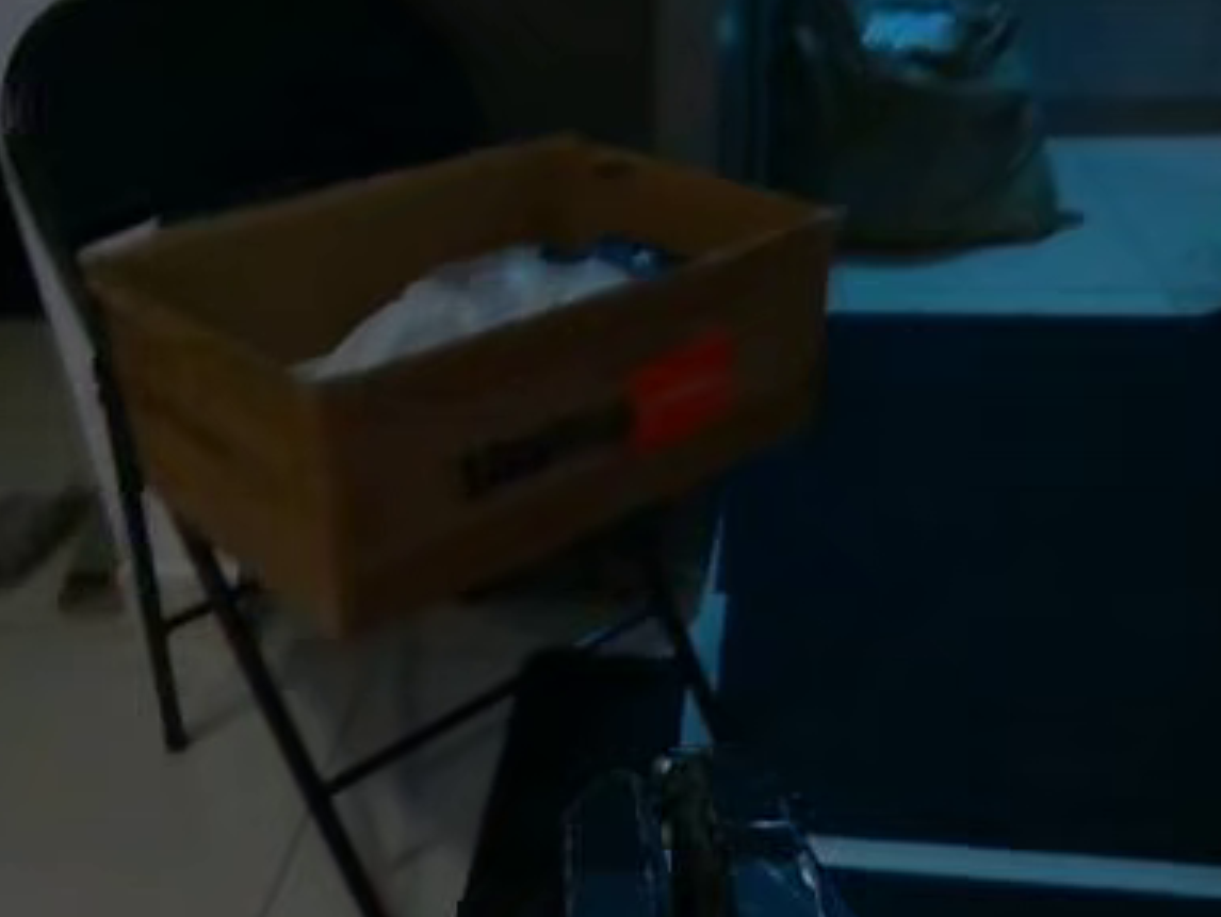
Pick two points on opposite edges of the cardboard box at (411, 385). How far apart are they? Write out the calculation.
Real span ~ 49.9 cm
Endpoints: (145, 462), (827, 267)
Span in the image = sqrt((827 - 145)**2 + (462 - 267)**2) = 709 px
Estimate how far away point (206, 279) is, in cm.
96.3
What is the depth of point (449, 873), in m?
1.184
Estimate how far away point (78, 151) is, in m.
0.980
